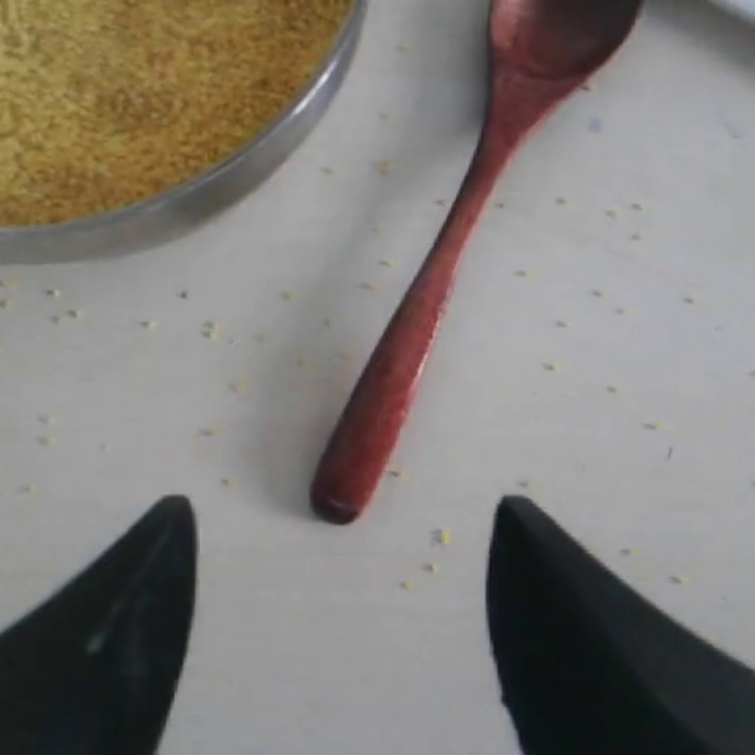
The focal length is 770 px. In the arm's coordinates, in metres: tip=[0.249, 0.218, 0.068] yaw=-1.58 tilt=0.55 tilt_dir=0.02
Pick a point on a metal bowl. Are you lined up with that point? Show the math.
Metal bowl: pixel (153, 220)
Going straight down, the gripper lands at: (346, 530)
Gap right in the picture: about -0.038 m
Gap up in the picture: about 0.058 m
Picture right, in the arm's axes = (cos(yaw), sin(yaw)) = (cos(-1.58), sin(-1.58)) = (-0.009, -1.000)
Picture up, in the arm's axes = (-sin(yaw), cos(yaw)) = (1.000, -0.009)
Move = gap right * picture right + gap up * picture up = -0.038 * (-0.009, -1.000) + 0.058 * (1.000, -0.009) = (0.058, 0.037) m
Target = tip + move = (0.249, 0.218) + (0.058, 0.037) = (0.307, 0.255) m
Length of the move = sqrt(0.058^2 + 0.037^2) = 0.069 m
Lined up (within 0.02 m)? 0.069 >= 0.02, so no
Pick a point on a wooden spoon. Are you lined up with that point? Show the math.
Wooden spoon: pixel (548, 43)
Going straight down, the gripper lands at: (346, 530)
Gap right in the picture: about 0.055 m
Gap up in the picture: about 0.137 m
Picture right, in the arm's axes = (cos(yaw), sin(yaw)) = (cos(-1.58), sin(-1.58)) = (-0.009, -1.000)
Picture up, in the arm's axes = (-sin(yaw), cos(yaw)) = (1.000, -0.009)
Move = gap right * picture right + gap up * picture up = 0.055 * (-0.009, -1.000) + 0.137 * (1.000, -0.009) = (0.137, -0.056) m
Target = tip + move = (0.249, 0.218) + (0.137, -0.056) = (0.386, 0.162) m
Length of the move = sqrt(0.137^2 + (-0.056)^2) = 0.148 m
Lined up (within 0.02 m)? 0.148 >= 0.02, so no
